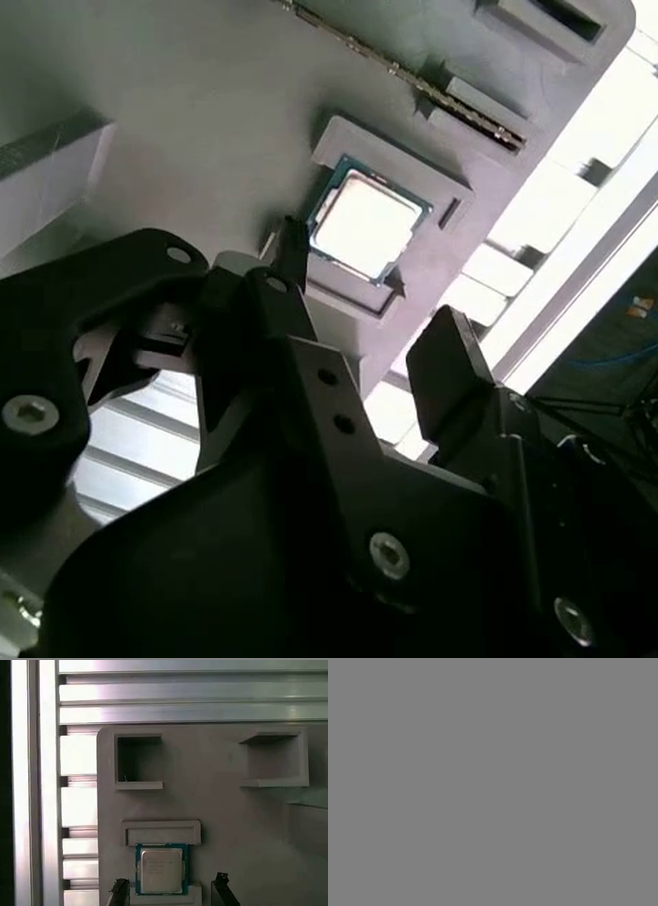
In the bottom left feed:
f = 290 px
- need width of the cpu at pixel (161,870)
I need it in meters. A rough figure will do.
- about 0.04 m
